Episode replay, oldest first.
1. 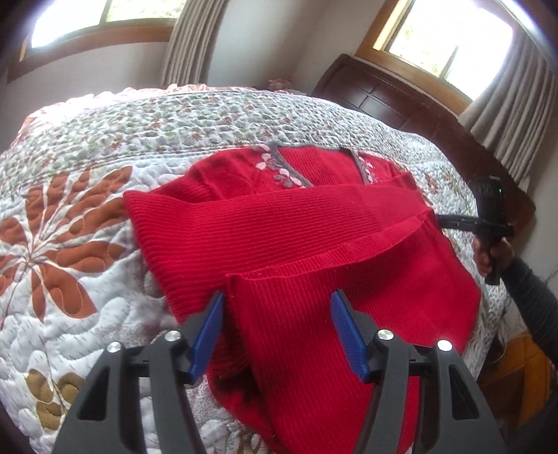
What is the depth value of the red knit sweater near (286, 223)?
17.8 cm
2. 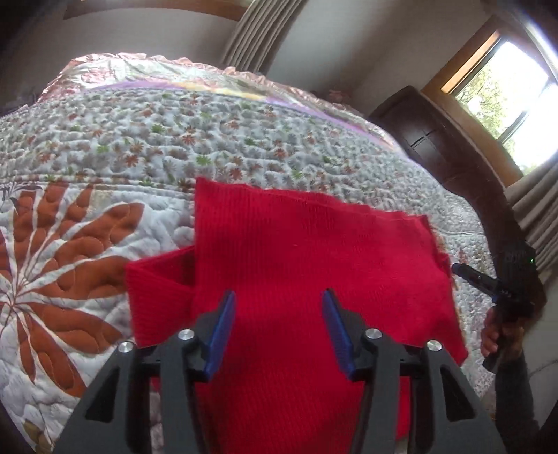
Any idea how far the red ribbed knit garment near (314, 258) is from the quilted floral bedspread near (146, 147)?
17.4 cm
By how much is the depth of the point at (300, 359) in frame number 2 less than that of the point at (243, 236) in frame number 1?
2.9 cm
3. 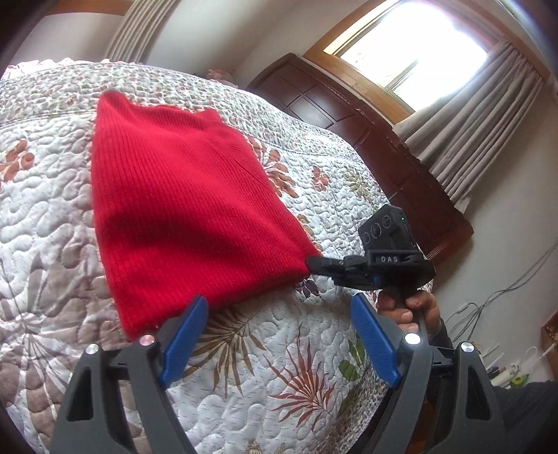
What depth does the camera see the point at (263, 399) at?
14.1 cm
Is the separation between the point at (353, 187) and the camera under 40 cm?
nope
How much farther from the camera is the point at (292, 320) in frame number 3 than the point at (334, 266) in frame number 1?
5.8 cm
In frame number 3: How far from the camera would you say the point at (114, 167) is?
11.9 cm
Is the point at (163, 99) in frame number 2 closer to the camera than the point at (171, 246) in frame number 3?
nope
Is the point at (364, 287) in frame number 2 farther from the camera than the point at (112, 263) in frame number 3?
yep
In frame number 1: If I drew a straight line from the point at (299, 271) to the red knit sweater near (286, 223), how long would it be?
4.7 cm
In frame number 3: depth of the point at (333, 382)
19.6 cm
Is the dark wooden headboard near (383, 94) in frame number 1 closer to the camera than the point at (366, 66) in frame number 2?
yep
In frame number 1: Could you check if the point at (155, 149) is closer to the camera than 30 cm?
yep
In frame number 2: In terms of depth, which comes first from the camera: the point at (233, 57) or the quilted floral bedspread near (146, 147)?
the quilted floral bedspread near (146, 147)
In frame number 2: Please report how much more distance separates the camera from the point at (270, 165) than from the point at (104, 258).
10.1 cm
